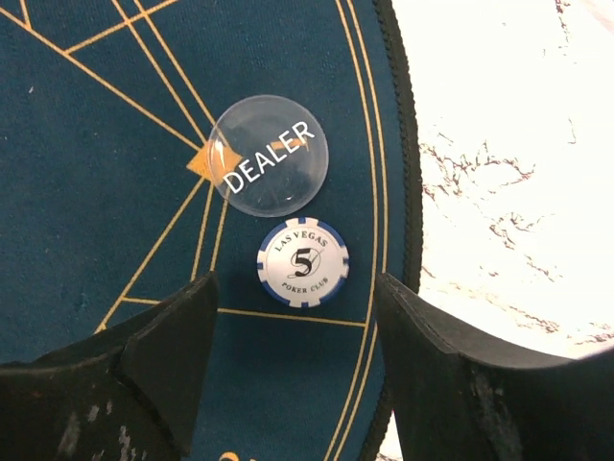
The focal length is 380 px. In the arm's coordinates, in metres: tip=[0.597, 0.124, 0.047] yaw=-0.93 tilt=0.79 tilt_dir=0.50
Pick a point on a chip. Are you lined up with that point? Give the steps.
Chip: pixel (303, 258)
Where the gripper would land if lowered vertically: (291, 273)
Error right in the picture ≈ 0.006 m
Error up in the picture ≈ 0.006 m
Picture right, in the arm's axes = (cos(yaw), sin(yaw)) = (cos(-0.93), sin(-0.93)) = (0.598, -0.802)
Picture up, in the arm's axes = (-sin(yaw), cos(yaw)) = (0.802, 0.598)
Move = error right × picture right + error up × picture up = 0.006 × (0.598, -0.802) + 0.006 × (0.802, 0.598) = (0.008, -0.001) m
Goal = tip + move = (0.597, 0.124) + (0.008, -0.001) = (0.605, 0.123) m
Distance to move = √(0.008² + (-0.001)²) = 0.008 m
Lined up (within 0.02 m)? 0.008 < 0.02, so yes
